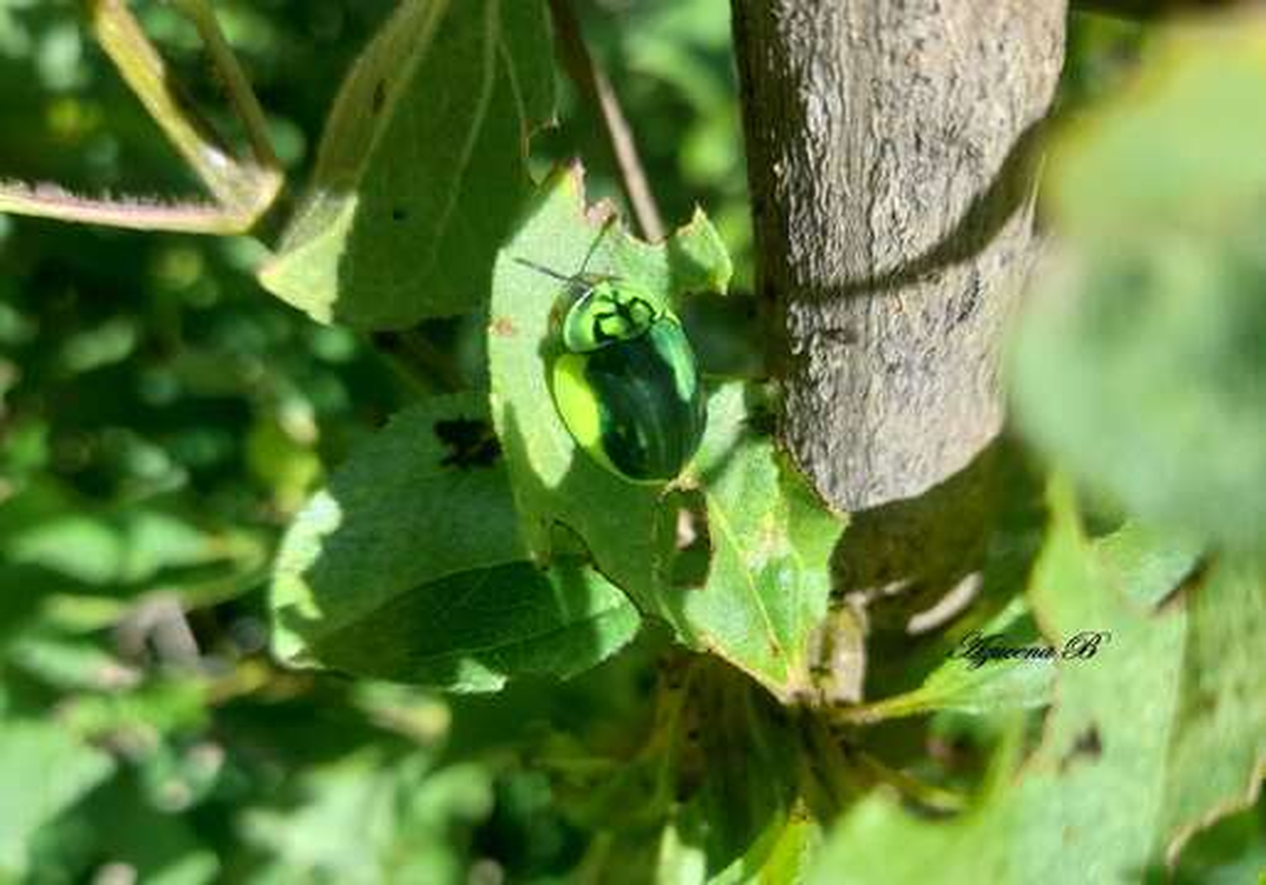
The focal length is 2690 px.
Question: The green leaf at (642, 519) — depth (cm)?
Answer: 15.2

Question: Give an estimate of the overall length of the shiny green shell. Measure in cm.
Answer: 1.2

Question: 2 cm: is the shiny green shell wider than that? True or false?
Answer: false

